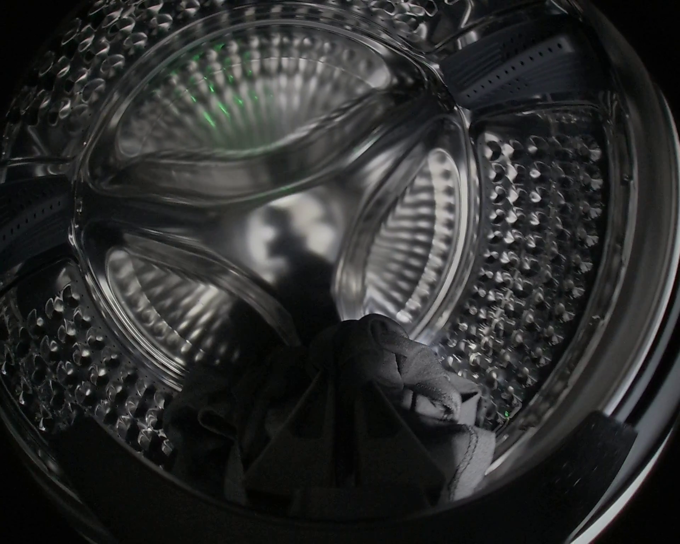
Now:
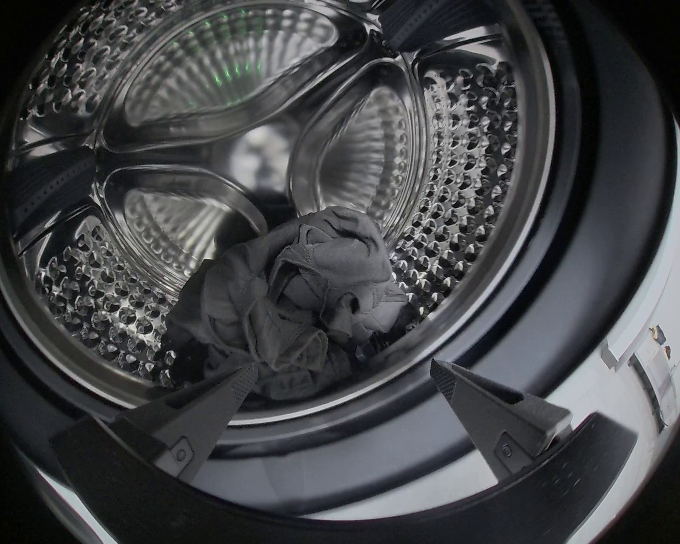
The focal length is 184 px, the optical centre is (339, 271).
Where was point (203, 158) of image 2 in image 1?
[209, 227]
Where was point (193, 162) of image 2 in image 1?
[198, 231]
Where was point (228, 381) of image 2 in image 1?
on the gripper
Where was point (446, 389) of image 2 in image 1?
on the gripper
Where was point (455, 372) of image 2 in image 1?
on the gripper
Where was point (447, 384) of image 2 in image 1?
on the gripper
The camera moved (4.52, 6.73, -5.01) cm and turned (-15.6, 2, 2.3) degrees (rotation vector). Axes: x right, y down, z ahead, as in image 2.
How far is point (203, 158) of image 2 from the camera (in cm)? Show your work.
Match in image 1: (209, 227)
Lens distortion: too large to triangulate
Depth ~ 16.2 cm
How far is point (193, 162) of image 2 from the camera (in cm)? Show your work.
Match in image 1: (198, 231)
Lens distortion: too large to triangulate
Depth ~ 16.1 cm
